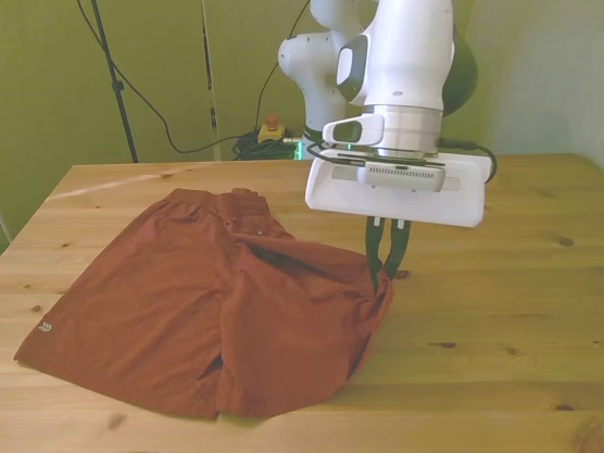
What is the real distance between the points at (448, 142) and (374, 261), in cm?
16.0
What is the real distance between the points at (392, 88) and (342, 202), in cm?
13.8
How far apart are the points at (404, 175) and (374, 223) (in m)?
0.066
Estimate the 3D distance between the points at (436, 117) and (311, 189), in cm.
15.7
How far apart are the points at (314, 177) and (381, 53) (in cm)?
15.3
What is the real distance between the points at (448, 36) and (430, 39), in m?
0.024
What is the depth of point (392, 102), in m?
0.451
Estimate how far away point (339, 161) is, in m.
0.491
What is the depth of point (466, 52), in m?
0.539
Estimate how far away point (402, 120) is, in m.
0.448
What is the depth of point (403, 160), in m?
0.466
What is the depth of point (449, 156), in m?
0.481
